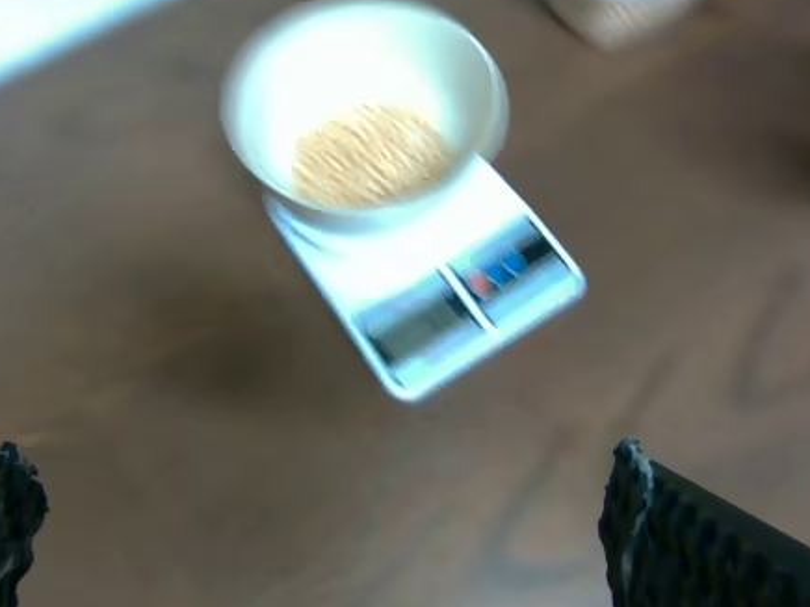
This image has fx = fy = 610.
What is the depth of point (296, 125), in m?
0.436
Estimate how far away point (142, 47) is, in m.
0.560
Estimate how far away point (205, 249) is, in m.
0.454
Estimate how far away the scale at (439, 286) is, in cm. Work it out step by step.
Physical span ≈ 15.2 cm
Edge pixels: (332, 309), (512, 190)
Apparent span = √((512 − 332)² + (309 − 190)²) = 216 px
Depth = focal length × physical span / apparent span = 610 × 15.2 / 216 = 42.9 cm
